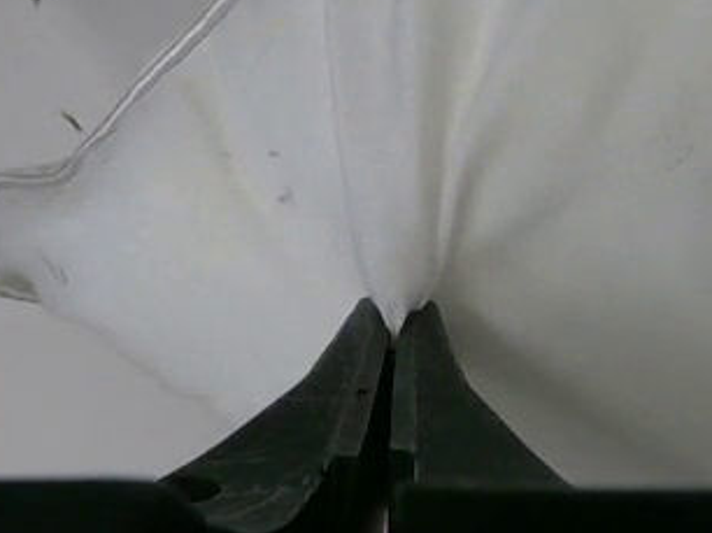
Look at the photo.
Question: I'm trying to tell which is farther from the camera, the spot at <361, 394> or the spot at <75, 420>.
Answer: the spot at <75, 420>

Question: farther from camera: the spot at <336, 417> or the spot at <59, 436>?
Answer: the spot at <59, 436>

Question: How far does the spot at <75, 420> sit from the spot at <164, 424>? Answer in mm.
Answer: 60 millimetres

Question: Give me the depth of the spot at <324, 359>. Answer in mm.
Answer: 114 millimetres

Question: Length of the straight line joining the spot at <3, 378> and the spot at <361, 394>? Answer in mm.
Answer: 458 millimetres

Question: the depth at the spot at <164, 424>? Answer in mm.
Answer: 468 millimetres

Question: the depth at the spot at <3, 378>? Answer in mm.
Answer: 515 millimetres

